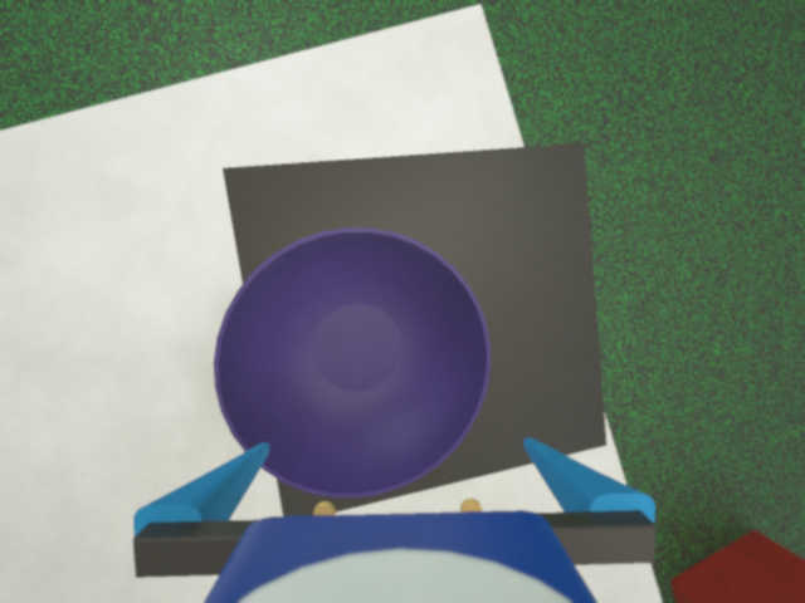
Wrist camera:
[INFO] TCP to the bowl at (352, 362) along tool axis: 0.166 m
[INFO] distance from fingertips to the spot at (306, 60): 0.306 m
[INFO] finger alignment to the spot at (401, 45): Right: 0.005 m / up: 0.265 m
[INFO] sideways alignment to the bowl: Left: 0.039 m
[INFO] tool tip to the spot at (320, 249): 0.159 m
